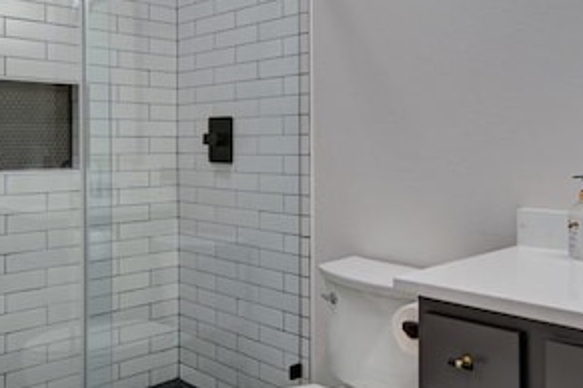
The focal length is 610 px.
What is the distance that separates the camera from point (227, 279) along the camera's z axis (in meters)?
2.61

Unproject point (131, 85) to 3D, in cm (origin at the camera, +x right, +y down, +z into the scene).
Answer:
(-61, -42, 236)

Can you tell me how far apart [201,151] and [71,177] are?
0.52 meters

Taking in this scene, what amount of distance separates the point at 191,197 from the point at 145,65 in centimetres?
58

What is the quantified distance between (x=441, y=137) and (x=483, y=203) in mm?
250

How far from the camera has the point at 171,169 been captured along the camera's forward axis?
8.52ft

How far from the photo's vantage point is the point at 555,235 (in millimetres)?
1614

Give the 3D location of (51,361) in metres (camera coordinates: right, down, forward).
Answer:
(-0.93, 0.64, 2.51)

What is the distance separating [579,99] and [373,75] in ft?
2.39

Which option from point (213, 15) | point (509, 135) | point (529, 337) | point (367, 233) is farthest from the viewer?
point (213, 15)

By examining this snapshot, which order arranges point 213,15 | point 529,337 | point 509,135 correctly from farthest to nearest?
1. point 213,15
2. point 509,135
3. point 529,337

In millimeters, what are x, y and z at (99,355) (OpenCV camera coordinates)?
(-639, 534, 2142)

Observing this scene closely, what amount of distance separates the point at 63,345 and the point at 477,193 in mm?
1701

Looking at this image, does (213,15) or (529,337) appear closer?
(529,337)

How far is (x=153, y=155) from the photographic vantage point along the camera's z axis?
2.54 meters

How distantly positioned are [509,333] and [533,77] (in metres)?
0.86

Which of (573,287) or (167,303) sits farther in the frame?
(167,303)

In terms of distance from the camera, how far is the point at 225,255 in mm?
2601

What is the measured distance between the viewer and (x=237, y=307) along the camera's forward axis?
260 cm

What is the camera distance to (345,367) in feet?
6.35

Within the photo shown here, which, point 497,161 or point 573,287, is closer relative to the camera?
point 573,287

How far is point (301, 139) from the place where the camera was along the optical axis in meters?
2.39

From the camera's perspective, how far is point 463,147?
1852 millimetres
